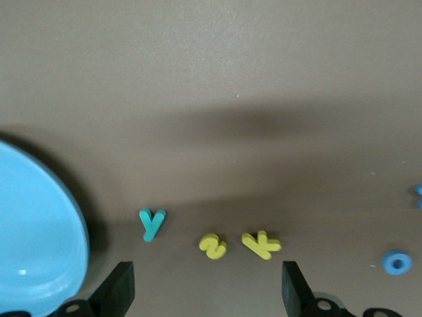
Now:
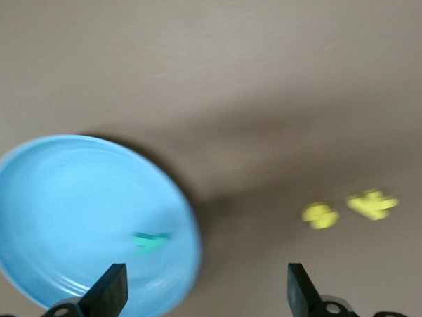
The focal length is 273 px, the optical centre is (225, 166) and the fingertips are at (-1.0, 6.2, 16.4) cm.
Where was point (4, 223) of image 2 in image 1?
out of view
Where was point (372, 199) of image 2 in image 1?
[264, 240]
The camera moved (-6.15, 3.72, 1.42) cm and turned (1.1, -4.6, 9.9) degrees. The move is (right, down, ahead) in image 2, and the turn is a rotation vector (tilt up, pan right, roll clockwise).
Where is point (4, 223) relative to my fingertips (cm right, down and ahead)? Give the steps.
Same point in image 1: out of view, so can't triangulate
Estimated depth ≈ 25.4 cm
Right of the camera ≈ -20.8 cm
Down from the camera ≈ 5.4 cm
From the fingertips = (right, down, depth) - fingertips = (-20.8, 5.4, 25.4) - (-1.0, 6.2, 16.4) = (-19.8, -0.8, 9.0) cm
Between the fingers? no
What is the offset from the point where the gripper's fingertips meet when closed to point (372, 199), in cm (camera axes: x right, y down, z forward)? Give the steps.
Same point in image 1: (264, 240)
Lens distortion: small
With the camera's turn undone = (264, 240) rotated by (-1.1, 4.6, -9.9) degrees = (300, 237)
Disparity in x = 300 - 372 = -72 px
Pixels from centre = 300 - 225 = 75 px
Depth = (focal length · move right - pixels from centre · move ahead) / disparity = (273 · (-6.15) - 75 · 1.42) / (-72) = (-1678.95 - 106.5) / (-72) = -1785.45 / (-72) = 24.8 cm
Right of the camera = (x - centre x) · depth / focal length = (372 - 225) · 24.8 / 273 = 13.4 cm
Down from the camera = (y - centre y) · depth / focal length = (199 - 166) · 24.8 / 273 = 3.0 cm
From the fingertips = (right, down, depth) - fingertips = (13.4, 3.0, 24.8) - (-1.0, 6.2, 16.4) = (14.4, -3.2, 8.4) cm
Between the fingers? no
